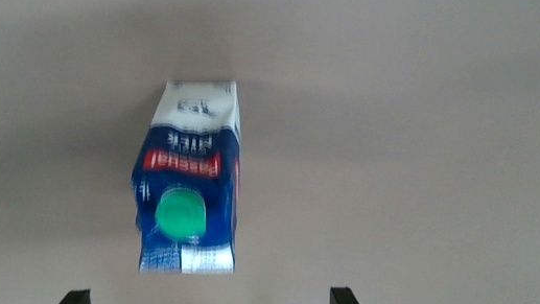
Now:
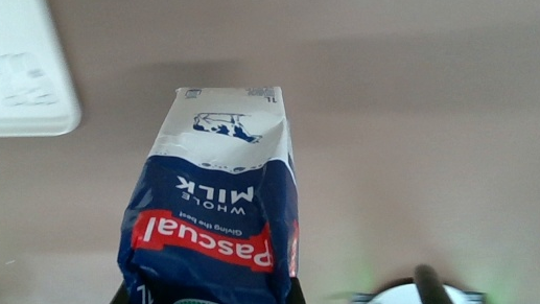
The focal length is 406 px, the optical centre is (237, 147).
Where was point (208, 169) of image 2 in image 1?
moved
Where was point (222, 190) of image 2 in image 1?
moved
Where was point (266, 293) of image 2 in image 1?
moved
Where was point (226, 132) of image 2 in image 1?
moved
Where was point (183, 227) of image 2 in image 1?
moved
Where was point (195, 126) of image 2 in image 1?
moved
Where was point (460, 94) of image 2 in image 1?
hidden
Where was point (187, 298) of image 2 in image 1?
moved
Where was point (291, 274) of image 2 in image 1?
on the gripper
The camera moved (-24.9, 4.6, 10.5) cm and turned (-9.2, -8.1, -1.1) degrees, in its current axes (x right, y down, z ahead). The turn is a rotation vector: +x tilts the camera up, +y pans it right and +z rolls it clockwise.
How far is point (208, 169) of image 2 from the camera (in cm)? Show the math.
Match in image 1: it moved, so can't triangulate
Estimated depth ≈ 18.5 cm
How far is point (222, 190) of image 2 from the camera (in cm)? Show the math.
Match in image 1: it moved, so can't triangulate
Estimated depth ≈ 17.1 cm
